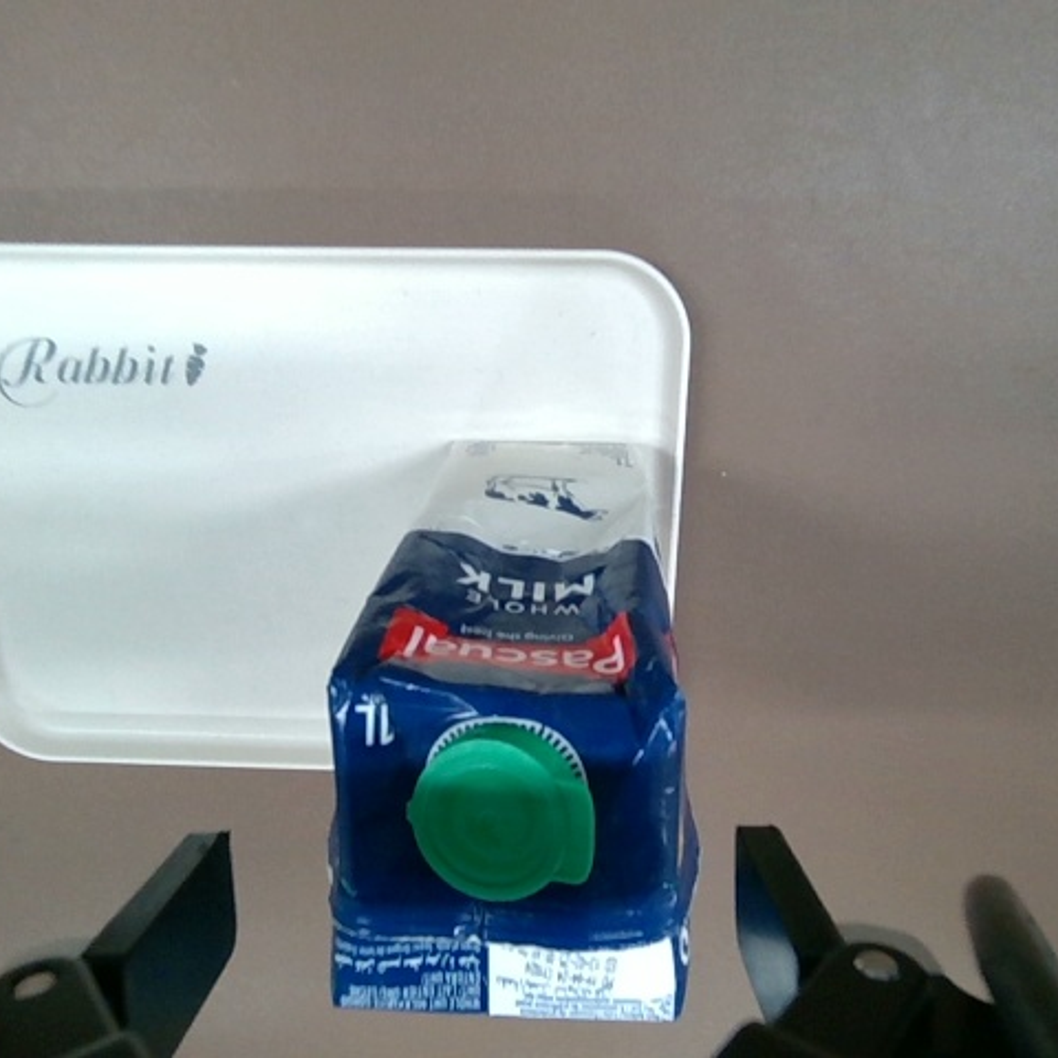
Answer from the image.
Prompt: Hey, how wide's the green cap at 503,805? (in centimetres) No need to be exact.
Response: 3 cm.

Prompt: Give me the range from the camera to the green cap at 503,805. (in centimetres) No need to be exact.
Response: 16 cm.

